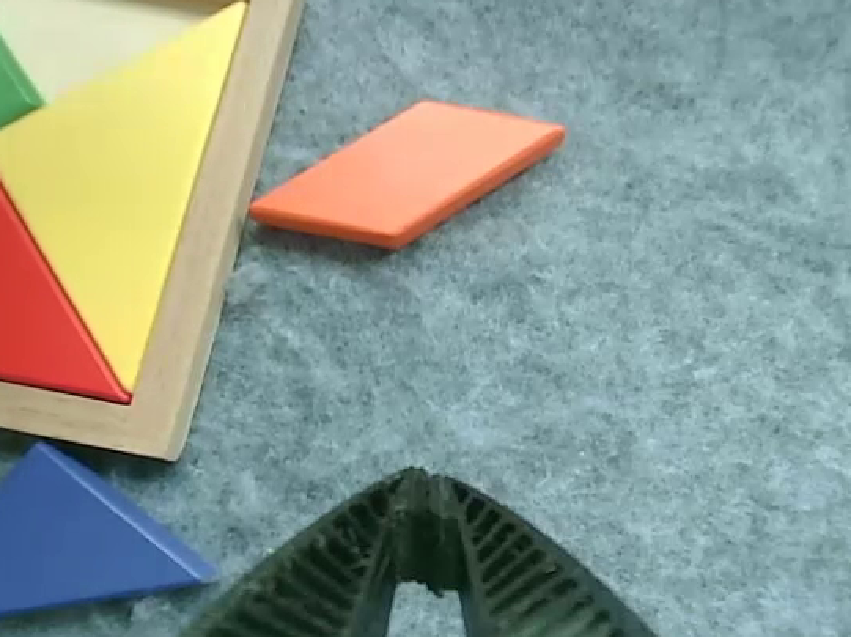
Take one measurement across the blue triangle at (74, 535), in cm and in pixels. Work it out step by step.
True size ≈ 3.0 cm
Endpoints: (62, 453), (84, 601)
Size in pixels = √((84 − 62)² + (601 − 453)²) = 150 px
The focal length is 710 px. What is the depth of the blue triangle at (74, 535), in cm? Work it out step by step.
Distance = focal length × true size ÷ size in pixels = 710 × 3.0 ÷ 150 = 14.2 cm
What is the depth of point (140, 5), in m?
0.175
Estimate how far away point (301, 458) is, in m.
0.157
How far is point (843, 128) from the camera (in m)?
0.179
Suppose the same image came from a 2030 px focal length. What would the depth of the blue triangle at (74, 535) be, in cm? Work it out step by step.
Distance = focal length × true size ÷ size in pixels = 2030 × 3.0 ÷ 150 = 40.6 cm
